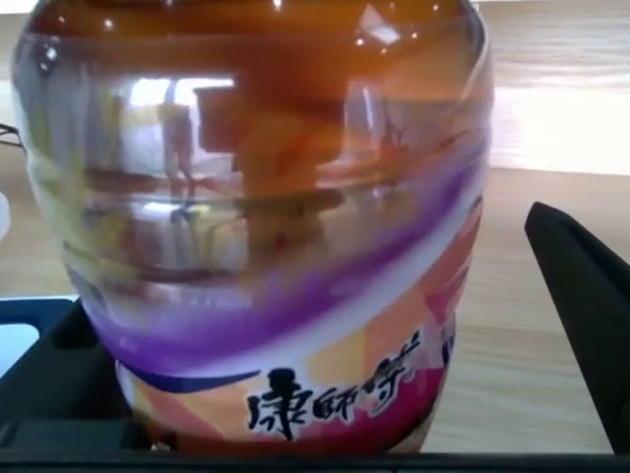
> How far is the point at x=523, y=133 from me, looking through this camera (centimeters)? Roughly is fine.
39 cm
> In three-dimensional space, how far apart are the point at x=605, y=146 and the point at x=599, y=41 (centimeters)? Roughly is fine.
9 cm
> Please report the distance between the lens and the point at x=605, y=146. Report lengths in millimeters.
378 mm
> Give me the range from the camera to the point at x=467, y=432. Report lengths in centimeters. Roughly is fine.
19 cm
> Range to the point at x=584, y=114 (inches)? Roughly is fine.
15 in
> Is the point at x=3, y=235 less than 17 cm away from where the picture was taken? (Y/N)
N
